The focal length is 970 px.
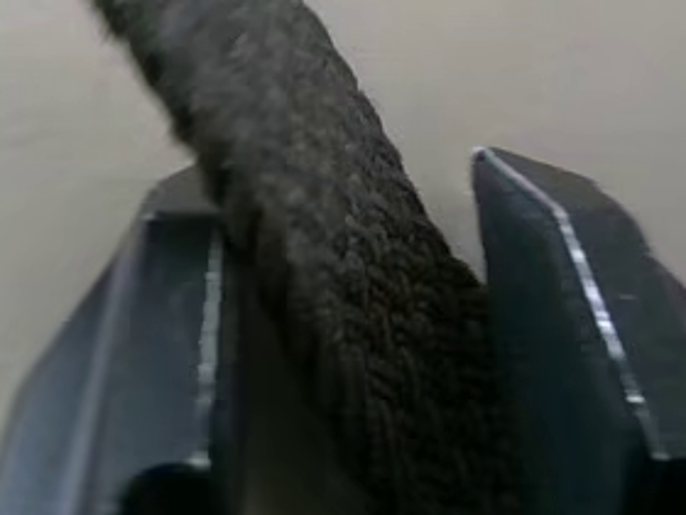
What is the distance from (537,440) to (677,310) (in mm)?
14

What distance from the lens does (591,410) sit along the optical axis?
67mm

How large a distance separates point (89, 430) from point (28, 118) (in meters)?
0.04

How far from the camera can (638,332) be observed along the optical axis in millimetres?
67

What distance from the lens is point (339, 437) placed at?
75mm

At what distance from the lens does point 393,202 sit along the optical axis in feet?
0.27

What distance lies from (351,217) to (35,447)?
0.03 meters

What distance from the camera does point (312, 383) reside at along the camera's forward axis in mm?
75

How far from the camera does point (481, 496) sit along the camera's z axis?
77 mm

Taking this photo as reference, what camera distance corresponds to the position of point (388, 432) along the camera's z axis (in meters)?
0.07

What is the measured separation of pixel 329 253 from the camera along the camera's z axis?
75 mm

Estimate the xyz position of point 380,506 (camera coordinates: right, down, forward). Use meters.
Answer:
(0.003, 0.018, 0.075)

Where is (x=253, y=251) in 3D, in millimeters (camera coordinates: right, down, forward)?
(-7, -1, 72)

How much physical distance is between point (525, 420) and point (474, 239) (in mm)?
17

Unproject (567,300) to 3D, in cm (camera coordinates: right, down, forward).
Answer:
(1.6, 0.3, 6.9)

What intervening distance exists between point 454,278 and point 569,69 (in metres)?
0.04

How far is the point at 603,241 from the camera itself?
0.07 metres

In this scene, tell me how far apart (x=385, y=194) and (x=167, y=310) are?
0.080 feet

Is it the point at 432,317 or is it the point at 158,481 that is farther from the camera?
the point at 432,317
